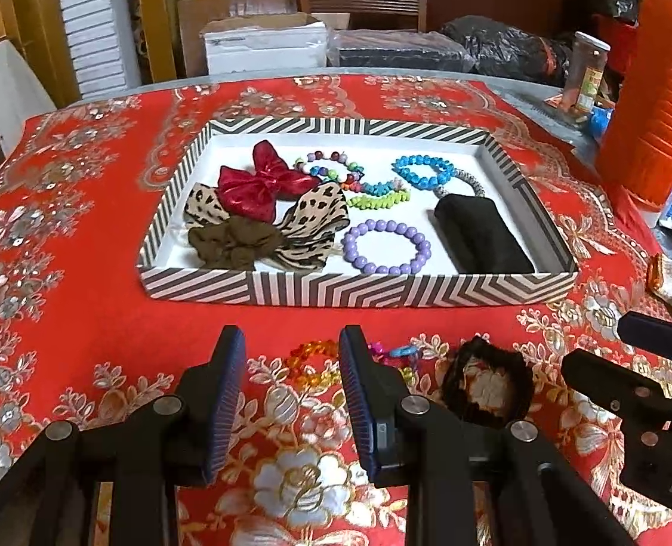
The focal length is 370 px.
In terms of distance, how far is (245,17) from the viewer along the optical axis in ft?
2.554

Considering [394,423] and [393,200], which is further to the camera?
[393,200]

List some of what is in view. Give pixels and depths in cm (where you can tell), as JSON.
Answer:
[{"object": "tall orange thermos", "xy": [663, 79]}, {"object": "purple bracelet", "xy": [386, 246]}, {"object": "black pouch", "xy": [480, 238], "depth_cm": 27.1}, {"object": "glass jar", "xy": [584, 73]}, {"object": "black scrunchie", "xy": [486, 387], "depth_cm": 22.1}, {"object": "colourful bead bracelet", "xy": [313, 354]}]

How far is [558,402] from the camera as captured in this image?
0.692 ft

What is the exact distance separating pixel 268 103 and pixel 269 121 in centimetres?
14.9

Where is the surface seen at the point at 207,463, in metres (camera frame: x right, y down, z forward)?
(-0.025, 0.040, 0.066)

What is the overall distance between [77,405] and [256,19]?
0.922m

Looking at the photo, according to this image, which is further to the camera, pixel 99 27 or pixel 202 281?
pixel 99 27

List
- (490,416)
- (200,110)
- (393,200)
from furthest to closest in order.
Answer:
(200,110) > (393,200) > (490,416)

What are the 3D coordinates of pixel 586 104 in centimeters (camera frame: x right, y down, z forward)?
(47.2, -28.8, 50.5)

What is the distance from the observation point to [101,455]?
0.198 feet

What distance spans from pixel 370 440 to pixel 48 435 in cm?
7.3

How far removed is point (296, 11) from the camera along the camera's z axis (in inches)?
33.01

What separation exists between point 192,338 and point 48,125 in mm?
552

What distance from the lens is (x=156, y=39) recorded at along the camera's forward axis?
86.2 cm

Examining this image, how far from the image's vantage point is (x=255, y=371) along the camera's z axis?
22.1 cm

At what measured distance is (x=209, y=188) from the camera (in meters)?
0.288

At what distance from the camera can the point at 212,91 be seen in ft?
1.700
